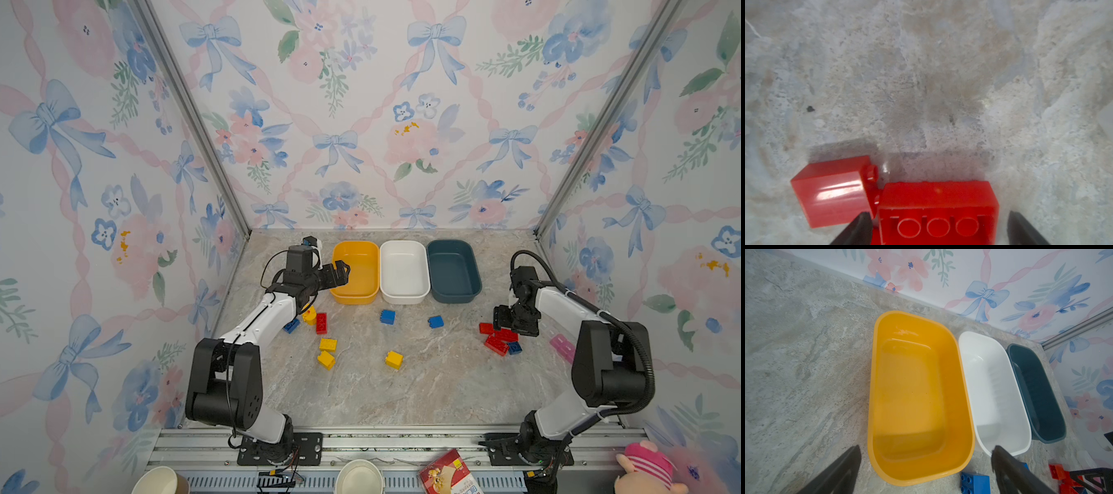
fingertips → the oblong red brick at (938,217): 3 mm.
